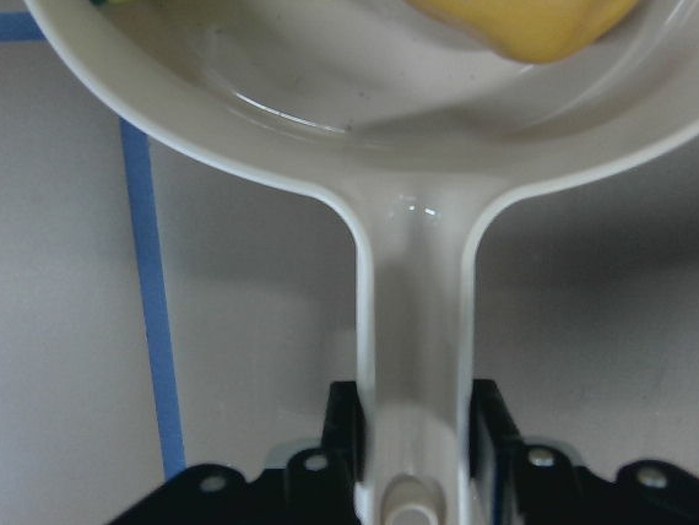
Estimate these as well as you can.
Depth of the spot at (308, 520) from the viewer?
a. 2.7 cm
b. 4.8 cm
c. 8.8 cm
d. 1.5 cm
c

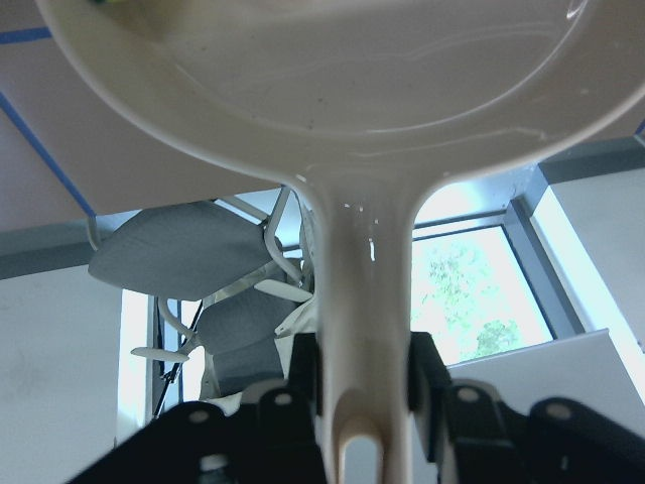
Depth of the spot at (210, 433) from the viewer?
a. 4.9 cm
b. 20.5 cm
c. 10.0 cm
c

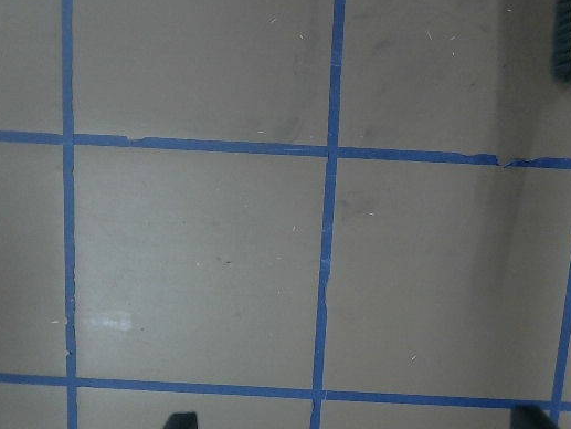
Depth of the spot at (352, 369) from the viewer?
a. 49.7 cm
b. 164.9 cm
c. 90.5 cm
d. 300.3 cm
a

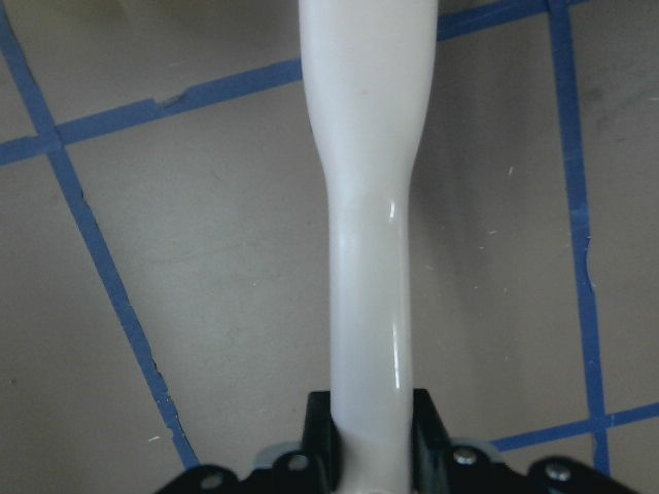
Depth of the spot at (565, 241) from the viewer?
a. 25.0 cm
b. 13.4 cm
a

